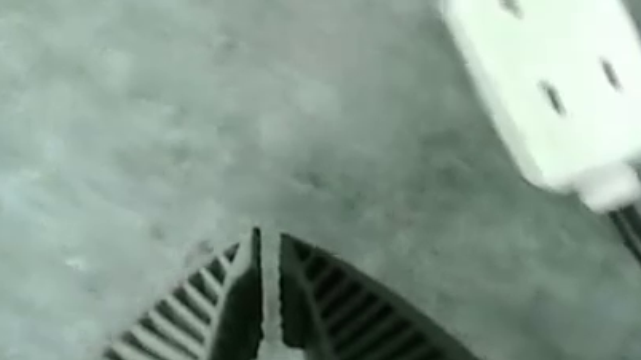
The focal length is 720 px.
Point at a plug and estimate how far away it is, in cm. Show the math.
Location: (566, 80)
Endpoints: (487, 110), (639, 41)
Size in the image = √((639 - 487)² + (110 - 41)²) = 167 px
Physical size ≈ 2.9 cm
Depth = focal length · physical size / size in the image = 720 · 2.9 / 167 = 12.5 cm
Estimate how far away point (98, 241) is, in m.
0.148
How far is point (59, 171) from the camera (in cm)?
15.1
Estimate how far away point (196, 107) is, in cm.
15.0
